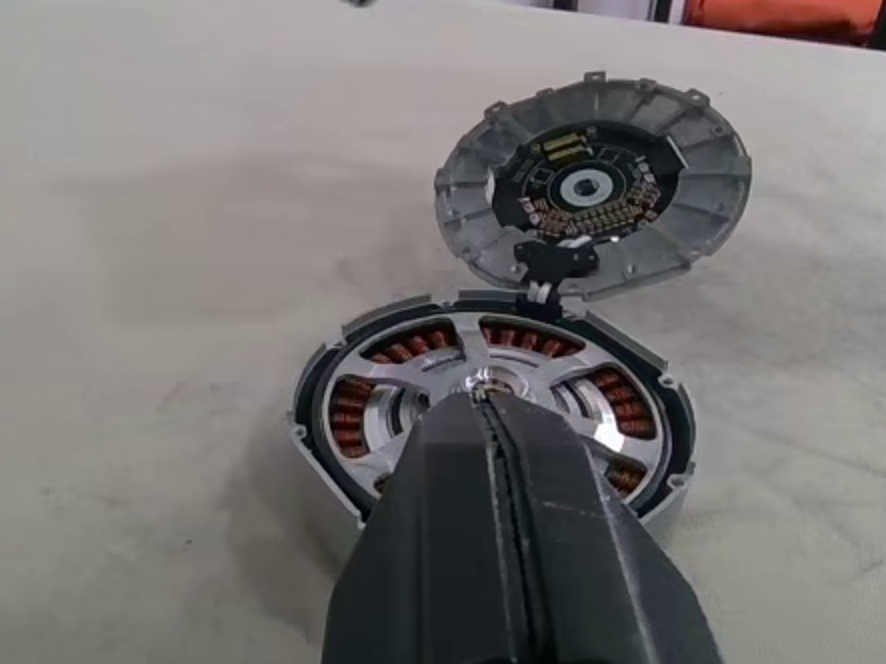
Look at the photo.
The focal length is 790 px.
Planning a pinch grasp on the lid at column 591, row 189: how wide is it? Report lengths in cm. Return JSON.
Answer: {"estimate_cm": 9.1}
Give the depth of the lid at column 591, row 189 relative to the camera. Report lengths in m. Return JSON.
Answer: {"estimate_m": 0.240}
